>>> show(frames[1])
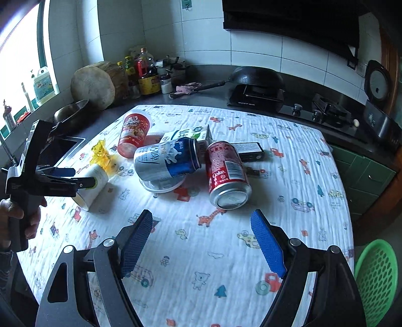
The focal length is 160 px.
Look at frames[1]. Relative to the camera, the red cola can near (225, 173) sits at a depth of 21.5 cm.
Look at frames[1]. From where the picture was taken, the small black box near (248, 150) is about 31.7 cm away.
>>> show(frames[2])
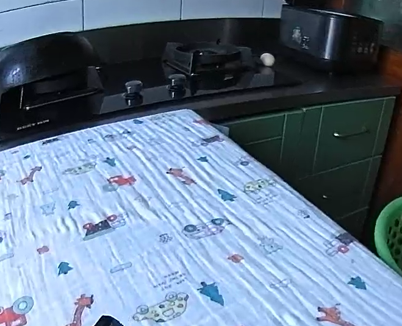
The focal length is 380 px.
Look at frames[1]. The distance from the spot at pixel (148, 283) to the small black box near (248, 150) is 30.6 cm.
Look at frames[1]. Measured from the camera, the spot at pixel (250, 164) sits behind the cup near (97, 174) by 5.5 cm.
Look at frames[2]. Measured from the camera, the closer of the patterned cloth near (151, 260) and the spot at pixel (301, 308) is the spot at pixel (301, 308).
